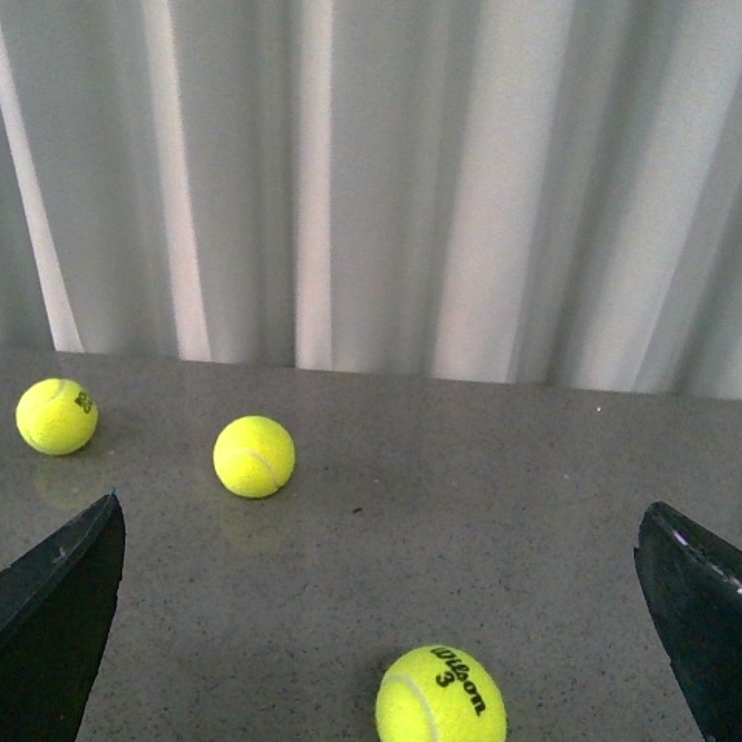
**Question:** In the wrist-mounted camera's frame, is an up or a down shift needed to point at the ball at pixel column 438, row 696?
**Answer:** Down.

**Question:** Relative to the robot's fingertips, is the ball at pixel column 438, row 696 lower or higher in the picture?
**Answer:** Lower.

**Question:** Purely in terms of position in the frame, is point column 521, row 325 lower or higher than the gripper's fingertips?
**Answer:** Higher.

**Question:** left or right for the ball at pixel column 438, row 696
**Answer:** Right.

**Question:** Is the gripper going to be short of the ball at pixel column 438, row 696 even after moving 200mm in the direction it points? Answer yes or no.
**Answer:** No.

